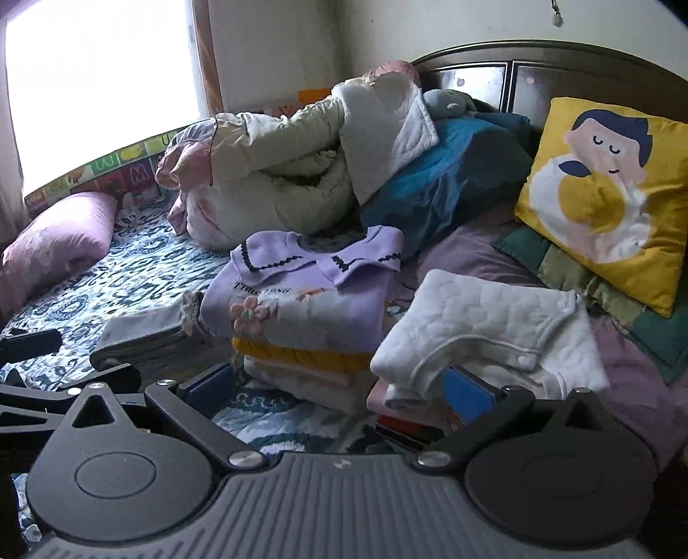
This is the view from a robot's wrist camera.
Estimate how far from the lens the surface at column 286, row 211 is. The surface at column 286, row 211 sits about 30.6 in away.
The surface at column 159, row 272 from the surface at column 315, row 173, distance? I get 21.8 in.
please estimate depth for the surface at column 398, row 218 It's roughly 27.9 in from the lens.
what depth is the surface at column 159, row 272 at About 34.3 in.
